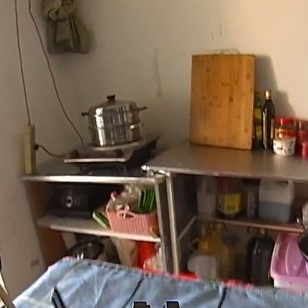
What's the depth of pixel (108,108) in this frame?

1.50 meters

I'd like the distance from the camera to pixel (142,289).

0.59 meters

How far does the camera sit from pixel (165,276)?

0.62 meters

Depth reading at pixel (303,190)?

1.49 meters

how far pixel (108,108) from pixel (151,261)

0.74 meters

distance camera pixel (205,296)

0.55 meters

